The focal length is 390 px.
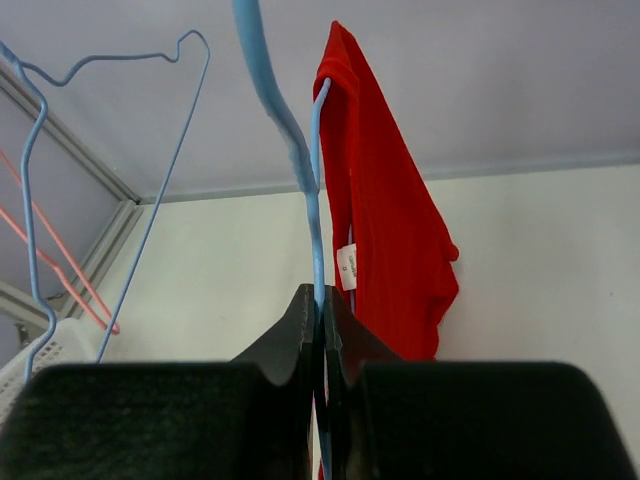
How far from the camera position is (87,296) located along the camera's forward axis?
30.59 inches

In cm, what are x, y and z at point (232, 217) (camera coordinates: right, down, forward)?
(-18.4, -5.4, 78.7)

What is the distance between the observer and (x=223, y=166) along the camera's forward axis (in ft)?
2.63

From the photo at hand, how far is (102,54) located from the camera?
2.092 feet

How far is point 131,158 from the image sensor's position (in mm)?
848

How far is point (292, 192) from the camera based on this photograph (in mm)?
773

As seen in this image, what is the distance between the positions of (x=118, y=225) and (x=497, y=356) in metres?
0.79

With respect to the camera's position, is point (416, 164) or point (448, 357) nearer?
point (448, 357)

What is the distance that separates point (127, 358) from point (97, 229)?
378 mm

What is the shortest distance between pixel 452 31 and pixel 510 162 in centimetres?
23.9

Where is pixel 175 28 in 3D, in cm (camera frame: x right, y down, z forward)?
(-21.9, -31.8, 57.1)

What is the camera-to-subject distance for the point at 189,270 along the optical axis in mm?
734

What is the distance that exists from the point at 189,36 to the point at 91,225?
0.52 m

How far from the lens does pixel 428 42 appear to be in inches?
19.94

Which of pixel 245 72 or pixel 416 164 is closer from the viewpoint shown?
pixel 245 72

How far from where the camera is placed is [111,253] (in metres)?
0.84

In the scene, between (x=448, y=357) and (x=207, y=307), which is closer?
(x=448, y=357)
